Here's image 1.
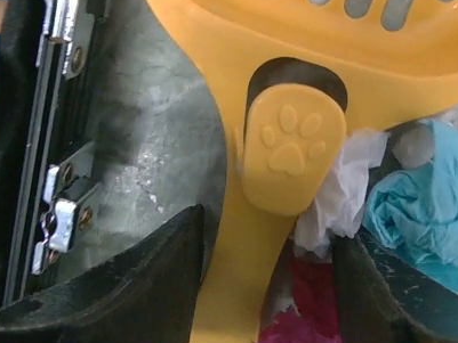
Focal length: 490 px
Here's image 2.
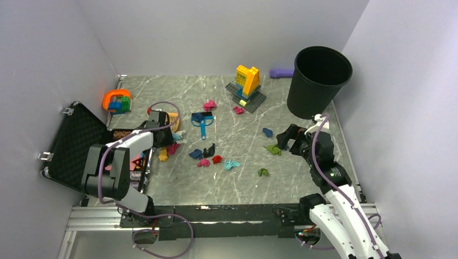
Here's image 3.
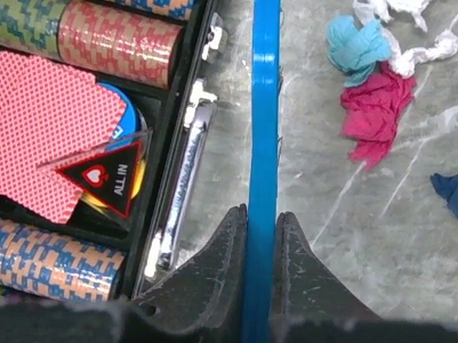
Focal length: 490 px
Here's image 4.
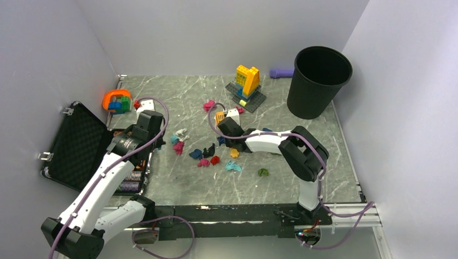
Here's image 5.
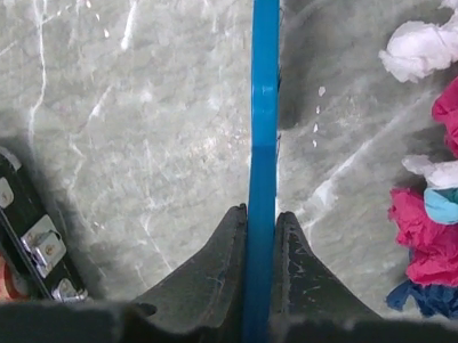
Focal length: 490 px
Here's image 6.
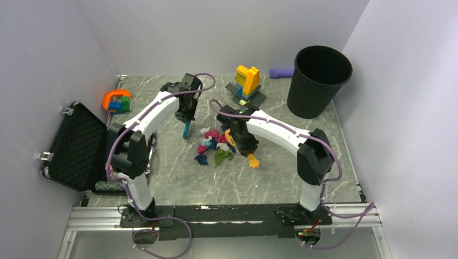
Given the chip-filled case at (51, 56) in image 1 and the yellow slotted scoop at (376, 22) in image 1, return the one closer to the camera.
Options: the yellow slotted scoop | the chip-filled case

the chip-filled case

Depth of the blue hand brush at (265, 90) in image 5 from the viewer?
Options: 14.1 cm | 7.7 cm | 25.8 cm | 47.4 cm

14.1 cm

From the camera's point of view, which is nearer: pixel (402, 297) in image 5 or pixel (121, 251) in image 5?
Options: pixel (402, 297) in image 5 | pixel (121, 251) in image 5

pixel (402, 297) in image 5

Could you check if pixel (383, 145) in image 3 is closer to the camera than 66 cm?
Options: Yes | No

Yes

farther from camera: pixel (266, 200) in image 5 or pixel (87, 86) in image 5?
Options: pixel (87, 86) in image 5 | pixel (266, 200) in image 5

pixel (87, 86) in image 5

